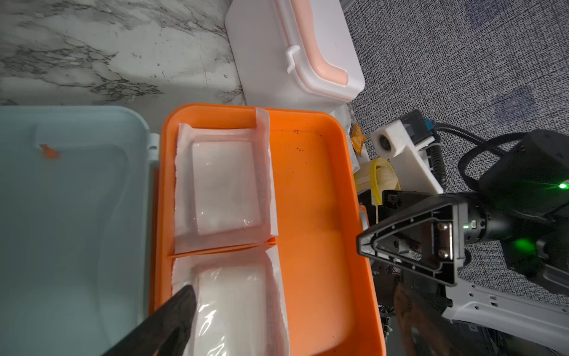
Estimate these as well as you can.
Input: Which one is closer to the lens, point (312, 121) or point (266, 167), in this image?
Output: Point (266, 167) is closer to the camera.
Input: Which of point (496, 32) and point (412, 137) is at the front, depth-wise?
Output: Point (412, 137).
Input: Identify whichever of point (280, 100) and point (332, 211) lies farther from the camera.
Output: That's point (280, 100).
